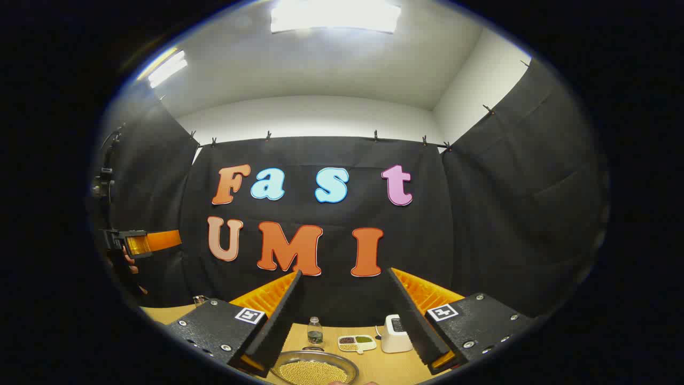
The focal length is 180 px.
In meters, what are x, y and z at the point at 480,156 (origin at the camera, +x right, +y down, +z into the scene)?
(0.837, -0.280, 0.765)

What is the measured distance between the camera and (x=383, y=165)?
1.028m

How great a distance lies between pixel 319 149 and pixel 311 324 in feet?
3.500

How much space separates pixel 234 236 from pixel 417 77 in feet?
9.514

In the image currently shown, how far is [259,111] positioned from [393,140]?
2.128 meters

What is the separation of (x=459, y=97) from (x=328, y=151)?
7.089 feet

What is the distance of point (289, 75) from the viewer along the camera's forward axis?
1.809 meters

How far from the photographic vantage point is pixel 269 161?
1024 mm

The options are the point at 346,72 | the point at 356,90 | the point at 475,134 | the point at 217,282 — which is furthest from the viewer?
the point at 356,90

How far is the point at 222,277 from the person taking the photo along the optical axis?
72.6 cm

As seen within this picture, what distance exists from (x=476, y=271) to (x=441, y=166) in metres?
0.792

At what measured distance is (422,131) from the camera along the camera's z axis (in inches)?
83.90

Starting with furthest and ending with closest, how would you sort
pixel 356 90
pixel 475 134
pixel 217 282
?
pixel 356 90
pixel 475 134
pixel 217 282

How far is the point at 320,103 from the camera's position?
2304mm

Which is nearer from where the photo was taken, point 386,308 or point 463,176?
point 386,308

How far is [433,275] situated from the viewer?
76.5 centimetres

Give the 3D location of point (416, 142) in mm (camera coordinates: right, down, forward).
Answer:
(541, -454, 1122)

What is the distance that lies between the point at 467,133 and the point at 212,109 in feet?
11.749

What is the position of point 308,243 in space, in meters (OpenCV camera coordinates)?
(-0.176, 0.268, 0.843)

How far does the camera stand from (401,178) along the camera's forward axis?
981 millimetres

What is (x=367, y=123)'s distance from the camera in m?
2.157

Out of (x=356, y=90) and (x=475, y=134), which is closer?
(x=475, y=134)
